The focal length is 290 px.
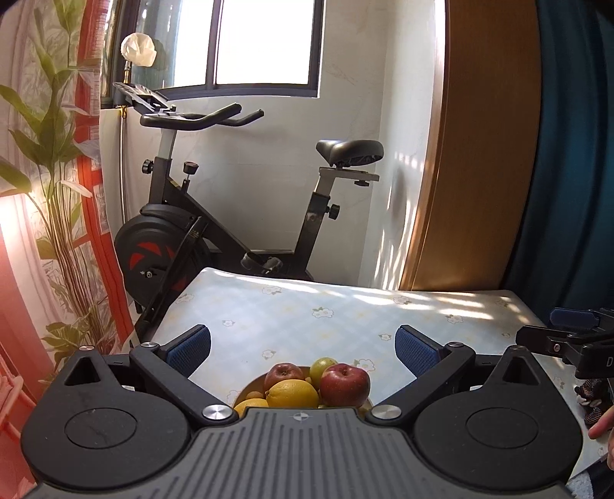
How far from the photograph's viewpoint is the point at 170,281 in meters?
1.049

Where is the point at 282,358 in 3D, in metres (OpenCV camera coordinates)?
(-0.033, 0.166, 0.466)

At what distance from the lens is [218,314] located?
1.831ft

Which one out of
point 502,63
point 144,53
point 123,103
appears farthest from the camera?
point 144,53

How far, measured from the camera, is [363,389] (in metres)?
0.314

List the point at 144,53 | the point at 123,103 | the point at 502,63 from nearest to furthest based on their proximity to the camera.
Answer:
the point at 502,63
the point at 123,103
the point at 144,53

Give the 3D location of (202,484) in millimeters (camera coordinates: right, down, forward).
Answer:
(-18, 40, 37)

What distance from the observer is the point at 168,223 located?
3.179 ft

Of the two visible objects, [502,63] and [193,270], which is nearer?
[502,63]

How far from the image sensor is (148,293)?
1.098 m

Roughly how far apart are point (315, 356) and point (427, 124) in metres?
0.600

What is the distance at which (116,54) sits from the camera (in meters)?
0.911

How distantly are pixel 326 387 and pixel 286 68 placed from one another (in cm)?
130.0

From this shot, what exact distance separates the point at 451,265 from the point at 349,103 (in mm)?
767

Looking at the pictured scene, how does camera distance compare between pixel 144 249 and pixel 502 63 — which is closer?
pixel 502 63

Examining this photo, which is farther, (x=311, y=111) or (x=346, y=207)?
(x=346, y=207)

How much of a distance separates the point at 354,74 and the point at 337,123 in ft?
0.753

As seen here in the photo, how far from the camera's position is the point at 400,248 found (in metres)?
0.829

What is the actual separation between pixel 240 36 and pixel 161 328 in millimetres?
1285

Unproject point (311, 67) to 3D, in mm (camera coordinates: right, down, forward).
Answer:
(41, -868, 1084)

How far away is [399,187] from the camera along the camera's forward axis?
0.855m

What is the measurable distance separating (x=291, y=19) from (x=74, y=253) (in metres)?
1.288

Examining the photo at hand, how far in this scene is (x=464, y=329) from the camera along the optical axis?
21.43 inches
